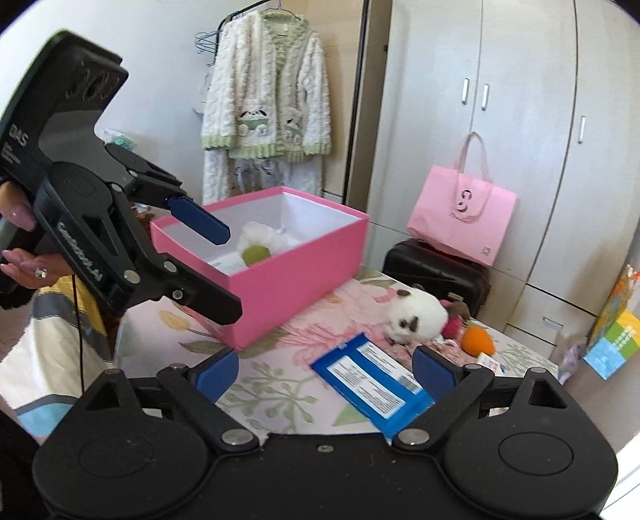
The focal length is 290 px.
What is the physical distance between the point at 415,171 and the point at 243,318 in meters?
0.931

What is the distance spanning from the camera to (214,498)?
0.124 feet

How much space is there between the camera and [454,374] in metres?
0.096

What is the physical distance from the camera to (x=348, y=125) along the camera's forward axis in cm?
119.9

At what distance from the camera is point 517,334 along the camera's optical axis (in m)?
1.001

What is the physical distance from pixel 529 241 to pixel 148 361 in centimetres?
110.3

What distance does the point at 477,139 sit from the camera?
0.828 meters

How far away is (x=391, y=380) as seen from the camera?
0.306 m

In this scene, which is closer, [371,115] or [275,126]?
[275,126]

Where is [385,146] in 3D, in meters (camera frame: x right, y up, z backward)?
(0.233, 0.531, -1.041)

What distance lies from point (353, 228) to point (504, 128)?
76.6cm

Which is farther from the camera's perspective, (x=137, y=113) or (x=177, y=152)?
(x=177, y=152)

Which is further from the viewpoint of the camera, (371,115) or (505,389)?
(371,115)

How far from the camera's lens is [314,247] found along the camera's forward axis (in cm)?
38.0

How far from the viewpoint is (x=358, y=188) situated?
1375 millimetres

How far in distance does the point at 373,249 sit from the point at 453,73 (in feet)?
2.615

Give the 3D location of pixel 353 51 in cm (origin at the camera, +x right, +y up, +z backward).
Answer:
(12.8, 102.6, -101.1)

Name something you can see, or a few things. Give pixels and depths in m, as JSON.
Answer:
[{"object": "blue wipes pack", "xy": [374, 382], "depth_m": 0.307}, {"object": "pink box", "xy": [296, 272], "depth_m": 0.372}, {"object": "orange plush", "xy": [476, 340], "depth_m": 0.368}, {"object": "white round plush", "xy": [416, 318], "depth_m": 0.351}]
